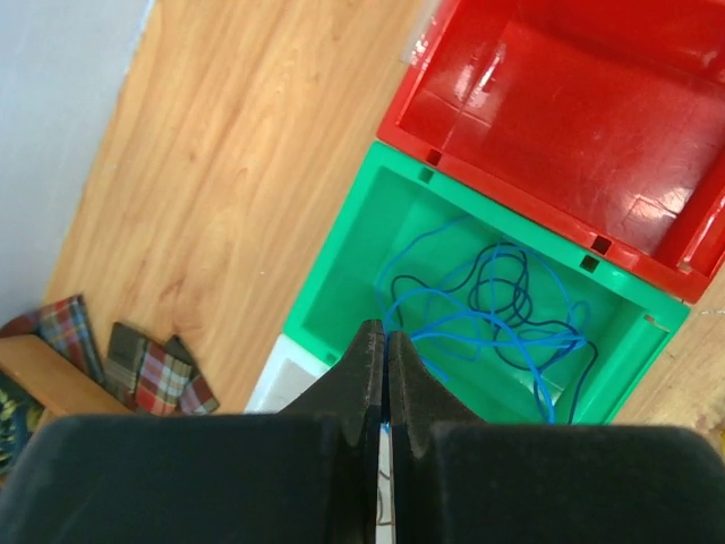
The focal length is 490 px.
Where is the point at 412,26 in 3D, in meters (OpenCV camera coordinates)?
(0.034, -0.163, 0.323)

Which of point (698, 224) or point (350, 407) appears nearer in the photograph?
point (350, 407)

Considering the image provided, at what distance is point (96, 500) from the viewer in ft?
0.104

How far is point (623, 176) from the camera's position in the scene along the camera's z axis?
0.274m

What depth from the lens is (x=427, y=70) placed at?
0.792 feet

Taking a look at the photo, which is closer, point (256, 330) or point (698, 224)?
point (698, 224)

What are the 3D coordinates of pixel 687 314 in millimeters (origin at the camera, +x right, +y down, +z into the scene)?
(166, 22, 239)

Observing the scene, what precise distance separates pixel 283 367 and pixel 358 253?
0.264ft

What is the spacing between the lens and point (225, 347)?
402 millimetres

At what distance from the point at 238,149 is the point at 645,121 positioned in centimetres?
28.2

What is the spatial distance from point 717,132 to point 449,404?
0.866ft

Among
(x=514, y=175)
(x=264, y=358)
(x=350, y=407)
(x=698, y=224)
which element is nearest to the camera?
(x=350, y=407)

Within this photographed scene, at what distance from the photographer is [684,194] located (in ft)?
0.860

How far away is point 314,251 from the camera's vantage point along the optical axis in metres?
0.364

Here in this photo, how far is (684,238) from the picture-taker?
0.776 feet

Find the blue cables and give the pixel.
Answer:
(488, 319)

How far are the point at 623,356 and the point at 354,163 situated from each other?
8.32 inches

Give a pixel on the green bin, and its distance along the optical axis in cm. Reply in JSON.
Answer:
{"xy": [337, 279], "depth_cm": 28.5}

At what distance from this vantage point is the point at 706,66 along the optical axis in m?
0.239
